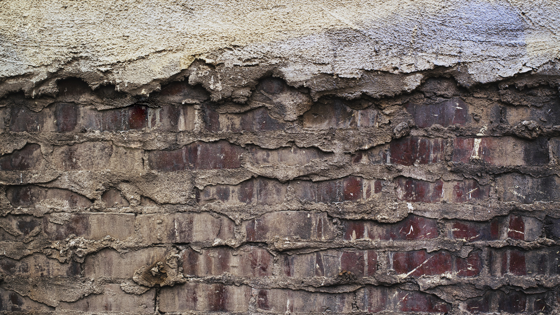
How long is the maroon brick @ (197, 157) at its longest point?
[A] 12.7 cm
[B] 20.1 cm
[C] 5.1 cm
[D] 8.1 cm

B

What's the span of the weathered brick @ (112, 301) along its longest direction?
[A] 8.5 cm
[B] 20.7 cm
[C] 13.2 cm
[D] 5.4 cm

B

